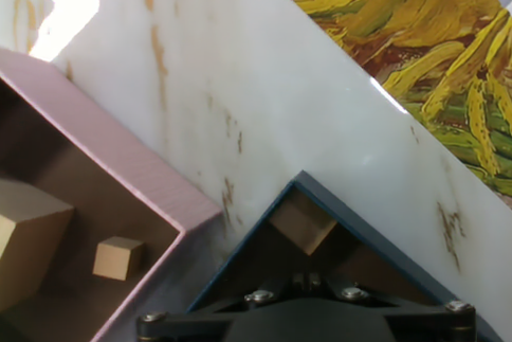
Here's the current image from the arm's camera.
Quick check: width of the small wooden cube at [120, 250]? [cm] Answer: about 2.5 cm
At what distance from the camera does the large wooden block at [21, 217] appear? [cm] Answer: about 25.0 cm
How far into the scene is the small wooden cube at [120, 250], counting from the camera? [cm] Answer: about 27.7 cm
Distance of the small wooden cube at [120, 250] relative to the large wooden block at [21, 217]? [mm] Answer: about 54 mm
